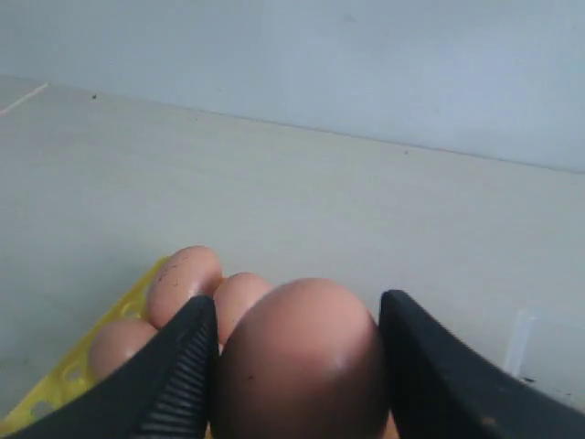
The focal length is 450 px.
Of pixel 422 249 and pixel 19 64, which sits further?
pixel 19 64

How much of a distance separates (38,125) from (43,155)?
0.270 ft

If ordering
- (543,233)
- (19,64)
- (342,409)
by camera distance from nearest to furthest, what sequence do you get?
1. (342,409)
2. (543,233)
3. (19,64)

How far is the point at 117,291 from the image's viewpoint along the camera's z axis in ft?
1.190

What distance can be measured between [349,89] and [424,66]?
76 mm

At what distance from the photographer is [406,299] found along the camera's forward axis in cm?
10.9

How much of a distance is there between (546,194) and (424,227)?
0.328ft

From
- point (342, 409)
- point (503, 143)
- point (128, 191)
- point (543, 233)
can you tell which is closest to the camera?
point (342, 409)

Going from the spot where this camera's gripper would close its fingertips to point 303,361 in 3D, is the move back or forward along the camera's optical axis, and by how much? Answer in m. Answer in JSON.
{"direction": "back", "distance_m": 0.029}

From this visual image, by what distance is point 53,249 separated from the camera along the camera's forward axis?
0.413 meters

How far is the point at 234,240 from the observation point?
15.01 inches

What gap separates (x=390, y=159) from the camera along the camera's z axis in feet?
1.388

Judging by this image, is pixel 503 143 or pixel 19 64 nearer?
pixel 503 143

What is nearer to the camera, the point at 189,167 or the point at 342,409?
the point at 342,409

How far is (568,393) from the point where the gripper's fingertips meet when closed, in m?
0.210

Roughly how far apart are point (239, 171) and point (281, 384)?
370 millimetres

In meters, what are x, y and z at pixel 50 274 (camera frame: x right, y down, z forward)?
(-0.206, 0.063, 0.390)

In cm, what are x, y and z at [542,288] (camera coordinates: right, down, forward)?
(16.6, 5.7, 29.9)

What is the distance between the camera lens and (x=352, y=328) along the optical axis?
0.322 feet

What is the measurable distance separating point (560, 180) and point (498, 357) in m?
0.173

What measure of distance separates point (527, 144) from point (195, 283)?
0.295 meters

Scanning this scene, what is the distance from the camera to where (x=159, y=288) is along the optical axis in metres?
0.268

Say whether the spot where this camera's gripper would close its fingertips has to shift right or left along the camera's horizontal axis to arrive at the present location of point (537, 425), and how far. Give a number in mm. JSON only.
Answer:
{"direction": "right", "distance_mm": 32}

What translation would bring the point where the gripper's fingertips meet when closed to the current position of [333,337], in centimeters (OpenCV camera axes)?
(0.7, -0.5, -2.6)

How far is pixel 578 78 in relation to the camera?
33.0 centimetres

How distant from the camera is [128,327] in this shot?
0.249m

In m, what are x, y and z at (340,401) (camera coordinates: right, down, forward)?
(0.010, 0.039, 0.089)
